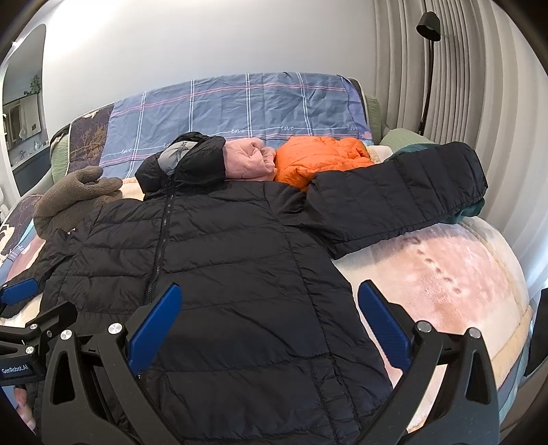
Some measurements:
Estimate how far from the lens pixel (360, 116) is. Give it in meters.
1.045 meters.
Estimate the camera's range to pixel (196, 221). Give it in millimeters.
334 millimeters.
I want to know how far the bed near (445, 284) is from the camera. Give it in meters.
0.209 meters.
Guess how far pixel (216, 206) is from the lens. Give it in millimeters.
358 millimeters.
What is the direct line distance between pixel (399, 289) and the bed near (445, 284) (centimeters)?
8.0 centimeters.
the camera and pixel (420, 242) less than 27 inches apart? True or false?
True.
